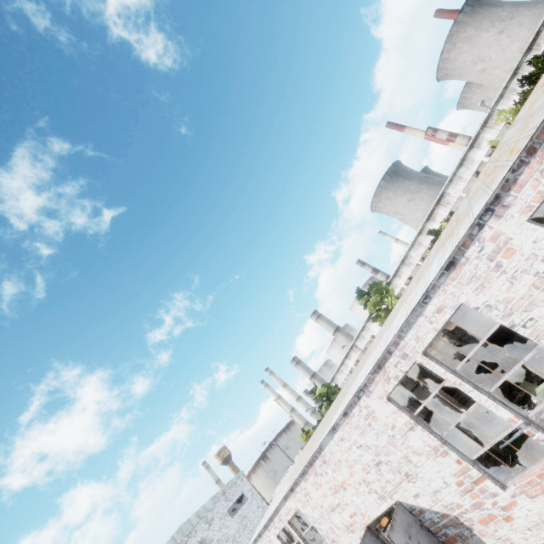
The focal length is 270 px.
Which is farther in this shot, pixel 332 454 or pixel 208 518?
pixel 208 518

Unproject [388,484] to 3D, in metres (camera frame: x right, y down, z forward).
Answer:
(3.75, 6.81, 8.73)

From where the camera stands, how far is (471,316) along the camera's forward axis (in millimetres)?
16578

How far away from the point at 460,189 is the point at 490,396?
112 feet

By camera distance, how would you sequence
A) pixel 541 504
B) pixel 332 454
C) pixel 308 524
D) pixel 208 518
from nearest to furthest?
pixel 541 504
pixel 332 454
pixel 208 518
pixel 308 524

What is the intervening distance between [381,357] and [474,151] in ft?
114

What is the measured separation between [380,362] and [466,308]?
498 inches

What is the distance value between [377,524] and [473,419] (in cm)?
1183

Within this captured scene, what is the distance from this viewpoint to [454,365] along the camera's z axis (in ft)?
56.0

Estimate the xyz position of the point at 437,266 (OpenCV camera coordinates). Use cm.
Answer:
(413, -14, 679)

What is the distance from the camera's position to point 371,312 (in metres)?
25.0

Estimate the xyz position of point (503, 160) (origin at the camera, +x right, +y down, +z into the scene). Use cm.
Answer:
(532, -257, 625)

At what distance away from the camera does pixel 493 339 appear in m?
16.4

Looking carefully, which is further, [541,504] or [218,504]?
[218,504]

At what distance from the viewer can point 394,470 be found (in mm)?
8469

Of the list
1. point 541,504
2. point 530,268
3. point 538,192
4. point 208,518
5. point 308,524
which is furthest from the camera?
point 308,524

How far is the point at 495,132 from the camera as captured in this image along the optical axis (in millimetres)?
29625

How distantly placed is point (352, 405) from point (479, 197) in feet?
22.9

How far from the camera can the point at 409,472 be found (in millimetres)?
8156

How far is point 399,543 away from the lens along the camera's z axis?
774 centimetres

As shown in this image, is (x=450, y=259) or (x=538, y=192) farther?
(x=450, y=259)

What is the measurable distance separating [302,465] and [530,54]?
41.1m

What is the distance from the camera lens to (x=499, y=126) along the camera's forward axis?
96.3 feet
